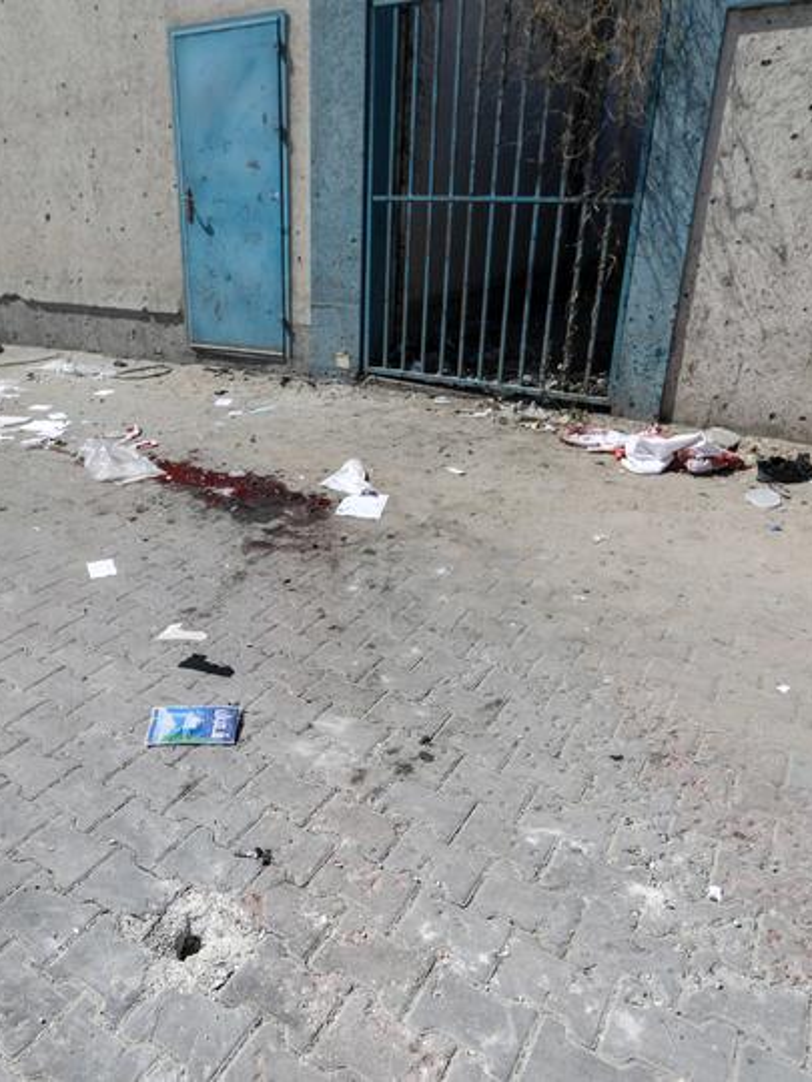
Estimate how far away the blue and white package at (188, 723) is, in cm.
251.0
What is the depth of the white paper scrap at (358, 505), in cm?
414.5
